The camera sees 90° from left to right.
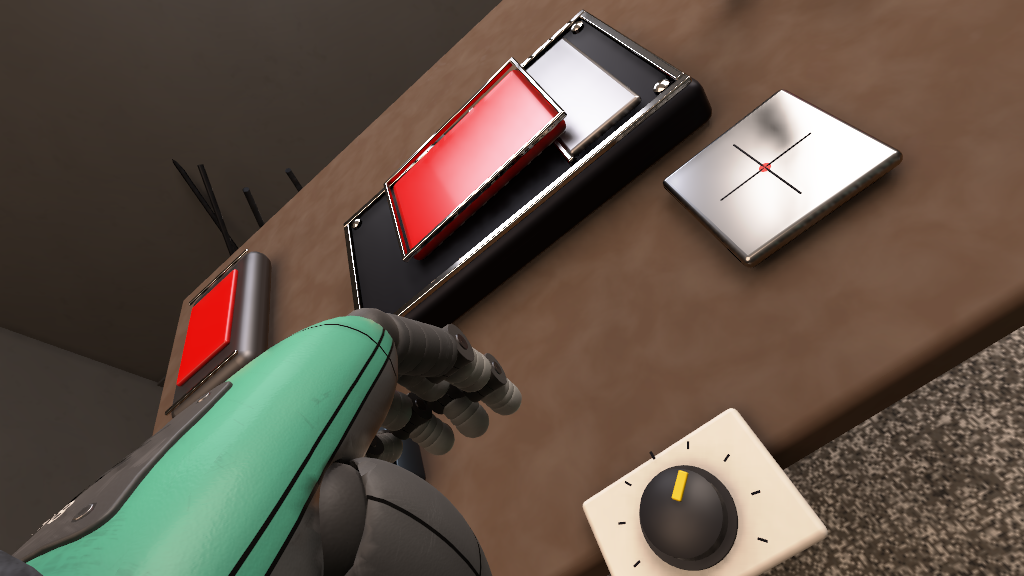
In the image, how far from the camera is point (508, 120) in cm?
57.6

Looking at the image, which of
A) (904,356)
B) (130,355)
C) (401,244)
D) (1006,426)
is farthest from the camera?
(130,355)

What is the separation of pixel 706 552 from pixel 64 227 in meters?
2.605

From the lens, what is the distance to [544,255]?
0.547 metres

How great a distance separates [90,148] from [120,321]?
865 mm

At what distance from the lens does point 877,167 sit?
36.7cm

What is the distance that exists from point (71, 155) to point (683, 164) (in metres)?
2.308

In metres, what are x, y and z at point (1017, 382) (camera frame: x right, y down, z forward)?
(0.836, 0.156, 0.856)

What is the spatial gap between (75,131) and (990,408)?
8.766 ft

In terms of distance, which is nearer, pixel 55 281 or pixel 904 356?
pixel 904 356

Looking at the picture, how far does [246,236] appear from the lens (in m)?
2.313

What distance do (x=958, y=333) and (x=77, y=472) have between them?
2.827m

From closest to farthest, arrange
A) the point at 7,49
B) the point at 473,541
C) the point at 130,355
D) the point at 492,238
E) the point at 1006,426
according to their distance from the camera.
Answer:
the point at 473,541 < the point at 492,238 < the point at 1006,426 < the point at 7,49 < the point at 130,355

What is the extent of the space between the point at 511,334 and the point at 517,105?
0.846 feet

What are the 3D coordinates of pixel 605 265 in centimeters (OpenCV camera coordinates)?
(8.9, -2.1, 49.2)

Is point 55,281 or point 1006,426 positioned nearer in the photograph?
point 1006,426

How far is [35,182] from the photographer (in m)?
1.922

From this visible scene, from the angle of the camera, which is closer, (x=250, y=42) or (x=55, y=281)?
(x=250, y=42)

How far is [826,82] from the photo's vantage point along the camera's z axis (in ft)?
1.478

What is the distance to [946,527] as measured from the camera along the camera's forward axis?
81.9cm

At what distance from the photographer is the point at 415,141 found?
0.863m

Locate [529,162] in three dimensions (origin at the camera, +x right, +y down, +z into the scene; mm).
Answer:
(18, -131, 540)

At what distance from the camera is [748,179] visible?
1.389 feet
